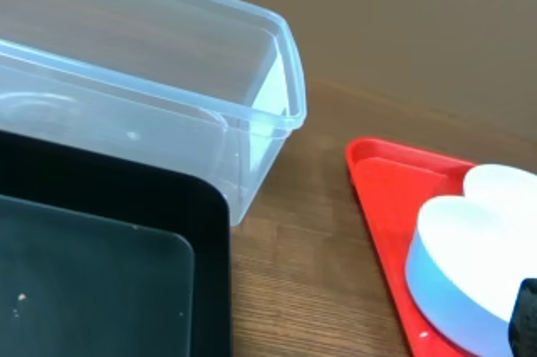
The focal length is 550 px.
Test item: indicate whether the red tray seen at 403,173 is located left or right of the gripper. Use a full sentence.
Relative to the end effector, the red tray seen at 403,173 falls on the right.
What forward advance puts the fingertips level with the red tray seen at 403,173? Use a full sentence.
In the pointing direction, the distance still to close between the jaws and the red tray seen at 403,173 is 356 mm.
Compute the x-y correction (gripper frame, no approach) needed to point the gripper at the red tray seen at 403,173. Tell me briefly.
Shift 138 mm right and 197 mm down.
